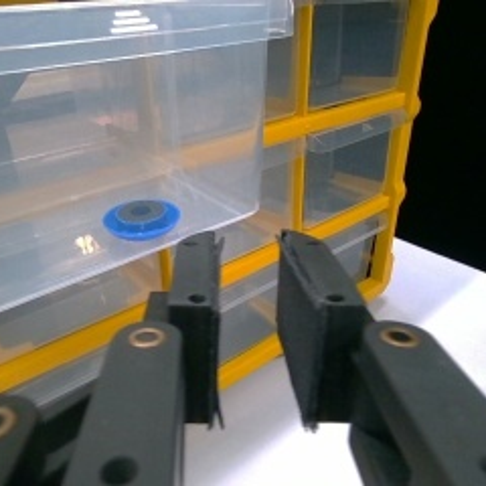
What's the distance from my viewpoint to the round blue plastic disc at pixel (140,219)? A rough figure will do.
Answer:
about 15 centimetres
